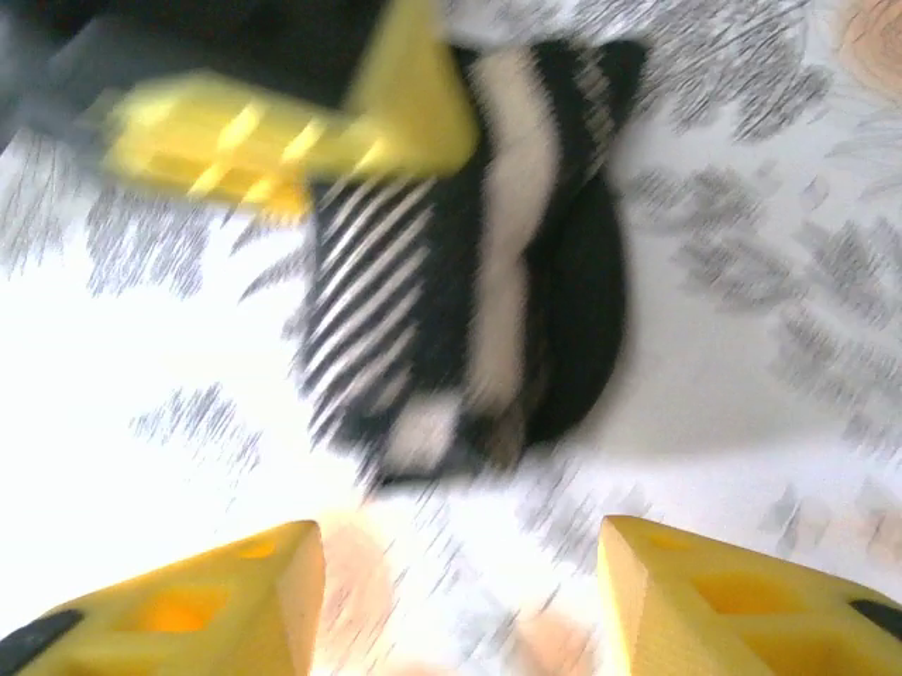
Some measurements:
Operator: Before approaching the flowered table cover seen at column 743, row 428, how far must I move horizontally and vertically to be lined up in millimeters?
Robot: Move 61 millimetres to the right and 4 millimetres up.
Operator: Along the gripper's axis, how far is the flowered table cover seen at column 743, row 428 ahead of the jaws in millimeters?
Robot: Estimated 28 millimetres.
